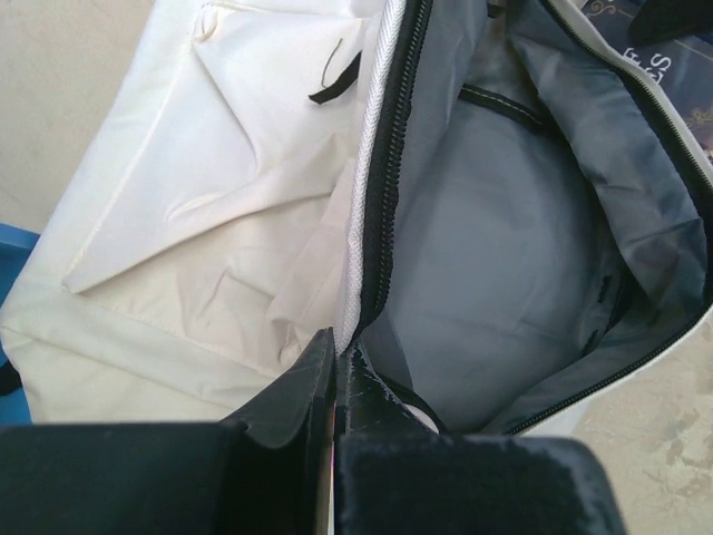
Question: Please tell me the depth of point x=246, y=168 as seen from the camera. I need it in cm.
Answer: 31.8 cm

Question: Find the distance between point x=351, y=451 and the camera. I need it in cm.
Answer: 3.4 cm

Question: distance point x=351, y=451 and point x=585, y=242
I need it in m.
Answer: 0.308 m

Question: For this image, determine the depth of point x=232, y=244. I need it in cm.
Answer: 30.8 cm

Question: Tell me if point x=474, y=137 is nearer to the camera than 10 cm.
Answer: no

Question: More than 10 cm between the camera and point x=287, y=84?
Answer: yes

